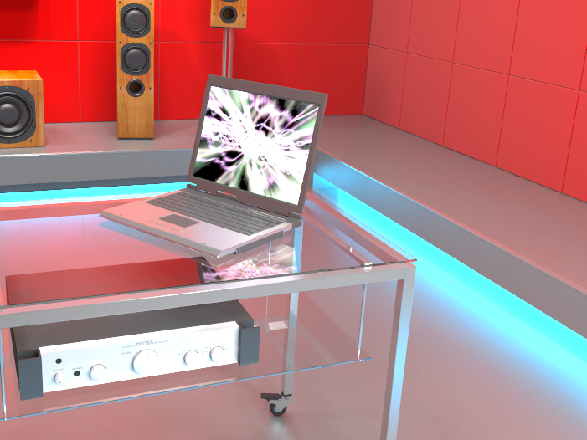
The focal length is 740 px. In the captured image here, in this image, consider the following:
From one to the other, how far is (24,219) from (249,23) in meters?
3.52

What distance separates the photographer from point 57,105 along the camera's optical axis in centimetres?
448

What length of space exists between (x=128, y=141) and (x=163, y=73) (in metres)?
0.73

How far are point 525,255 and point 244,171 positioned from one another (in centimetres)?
150

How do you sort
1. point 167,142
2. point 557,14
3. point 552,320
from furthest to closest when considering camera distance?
point 167,142
point 557,14
point 552,320

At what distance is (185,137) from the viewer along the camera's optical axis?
14.2 feet

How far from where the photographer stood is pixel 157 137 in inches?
169

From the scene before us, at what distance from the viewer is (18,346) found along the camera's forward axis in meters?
1.28

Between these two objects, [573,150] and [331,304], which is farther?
[573,150]

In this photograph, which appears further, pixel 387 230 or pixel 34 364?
pixel 387 230

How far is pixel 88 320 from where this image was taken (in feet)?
4.55

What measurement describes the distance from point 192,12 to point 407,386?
310cm

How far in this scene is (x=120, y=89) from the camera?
410 centimetres

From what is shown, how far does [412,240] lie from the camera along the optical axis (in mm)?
3621

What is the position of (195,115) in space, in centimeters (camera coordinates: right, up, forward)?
(-65, 69, 486)

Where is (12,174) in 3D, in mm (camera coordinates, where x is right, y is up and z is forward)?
(-1433, 233, 3744)

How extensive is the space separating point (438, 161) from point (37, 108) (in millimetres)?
2188

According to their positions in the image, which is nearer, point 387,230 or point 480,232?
point 480,232

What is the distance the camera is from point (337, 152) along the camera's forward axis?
4.20 meters

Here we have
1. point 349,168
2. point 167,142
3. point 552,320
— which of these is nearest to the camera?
point 552,320

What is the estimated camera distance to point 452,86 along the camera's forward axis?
4.37m

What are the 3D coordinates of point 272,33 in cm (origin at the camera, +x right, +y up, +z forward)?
(-14, 124, 489)

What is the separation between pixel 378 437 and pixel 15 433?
3.23 ft
